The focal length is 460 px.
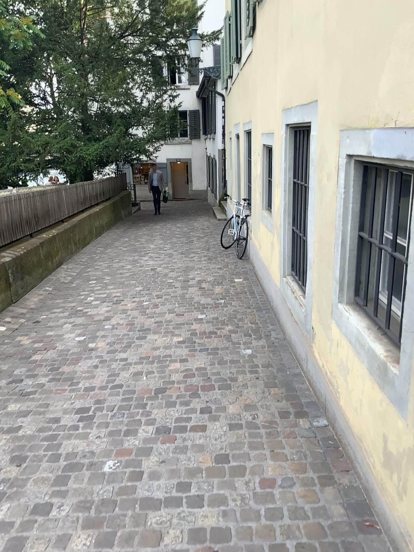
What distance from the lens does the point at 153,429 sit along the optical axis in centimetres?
272

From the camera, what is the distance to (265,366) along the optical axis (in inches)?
138

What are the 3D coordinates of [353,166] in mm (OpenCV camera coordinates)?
(722, -508, 2240)

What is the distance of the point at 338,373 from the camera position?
2.52m

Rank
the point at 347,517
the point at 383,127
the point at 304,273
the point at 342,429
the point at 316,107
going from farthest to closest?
the point at 304,273 > the point at 316,107 > the point at 342,429 > the point at 347,517 > the point at 383,127

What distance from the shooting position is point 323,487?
214 cm

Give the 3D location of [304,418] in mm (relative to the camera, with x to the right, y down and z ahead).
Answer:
(584, 884, 2729)

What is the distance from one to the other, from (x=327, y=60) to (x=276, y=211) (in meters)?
2.03

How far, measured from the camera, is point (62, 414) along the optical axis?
297cm

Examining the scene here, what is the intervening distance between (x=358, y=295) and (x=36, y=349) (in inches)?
116

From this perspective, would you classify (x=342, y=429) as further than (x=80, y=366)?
No

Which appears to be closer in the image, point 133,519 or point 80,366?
point 133,519

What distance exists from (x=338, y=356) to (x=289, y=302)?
156 centimetres

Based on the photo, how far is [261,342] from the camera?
13.2ft

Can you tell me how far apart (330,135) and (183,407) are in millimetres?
1862

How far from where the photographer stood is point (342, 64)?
219 cm

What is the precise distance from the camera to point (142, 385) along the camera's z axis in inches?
129

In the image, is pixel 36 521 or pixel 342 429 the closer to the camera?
pixel 36 521

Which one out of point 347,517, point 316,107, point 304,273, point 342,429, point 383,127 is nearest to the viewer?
point 383,127

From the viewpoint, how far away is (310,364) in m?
3.19

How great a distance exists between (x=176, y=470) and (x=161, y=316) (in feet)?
8.24

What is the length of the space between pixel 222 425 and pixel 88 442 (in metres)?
0.78

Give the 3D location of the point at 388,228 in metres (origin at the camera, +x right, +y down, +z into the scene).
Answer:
(0.80, -0.18, 2.01)
